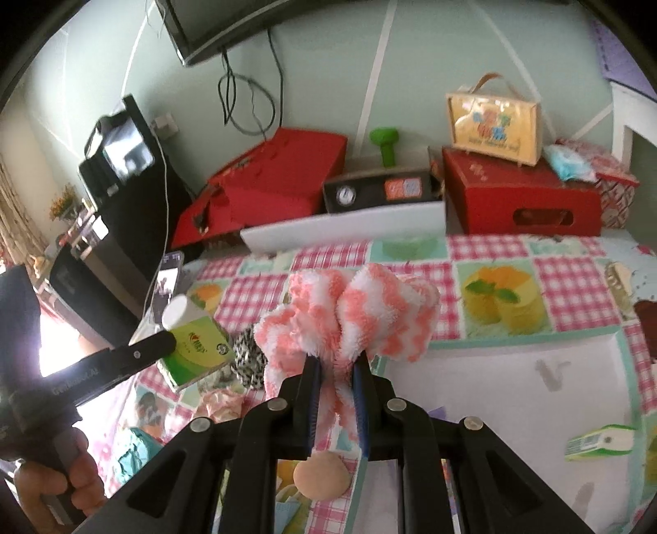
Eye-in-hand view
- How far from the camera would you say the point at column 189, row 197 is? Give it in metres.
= 0.712
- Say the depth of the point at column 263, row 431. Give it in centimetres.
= 6.3
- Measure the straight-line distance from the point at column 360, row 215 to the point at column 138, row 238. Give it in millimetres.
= 626
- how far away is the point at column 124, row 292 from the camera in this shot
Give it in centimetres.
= 73.7
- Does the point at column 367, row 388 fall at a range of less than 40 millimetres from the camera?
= nope
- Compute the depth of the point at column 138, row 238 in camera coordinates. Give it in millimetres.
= 560
